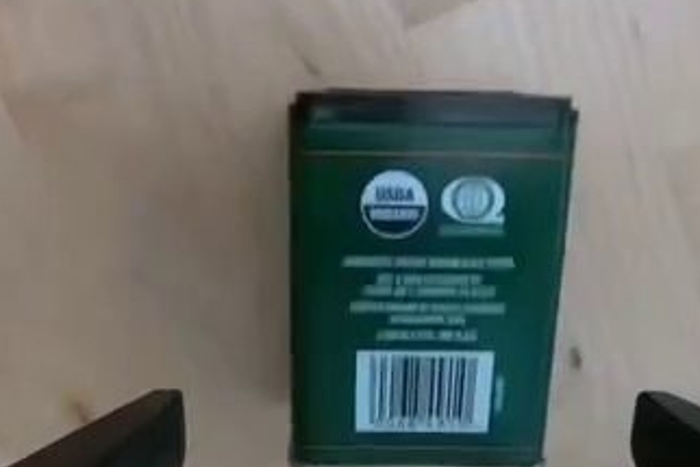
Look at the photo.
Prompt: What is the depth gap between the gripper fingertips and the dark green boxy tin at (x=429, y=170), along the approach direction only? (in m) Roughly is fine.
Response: 0.04 meters.

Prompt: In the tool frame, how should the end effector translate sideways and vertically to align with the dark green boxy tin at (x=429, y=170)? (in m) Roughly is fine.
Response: Right 0.01 meters, up 0.03 meters.

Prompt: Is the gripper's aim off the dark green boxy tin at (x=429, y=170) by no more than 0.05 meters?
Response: Yes.

